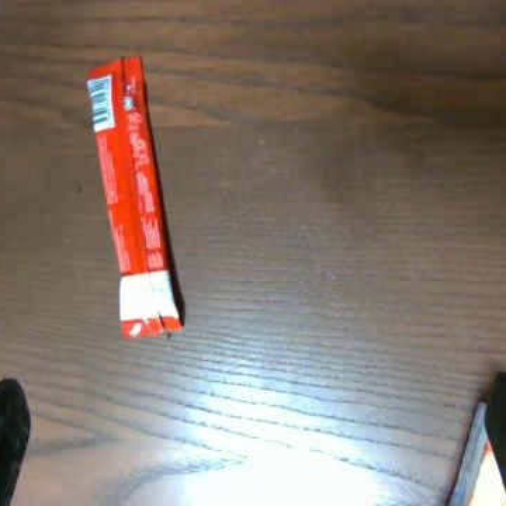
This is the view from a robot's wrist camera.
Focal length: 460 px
- open gripper how much for the red stick packet seen at (148, 308) (m)? Return JSON.
- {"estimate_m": 0.030}
- How much length does the red stick packet seen at (148, 308) have (m)? Return JSON.
- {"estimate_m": 0.157}
- distance from the red stick packet seen at (148, 308) to the barcode seen at (99, 85) (m)? Return JSON.
- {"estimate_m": 0.131}
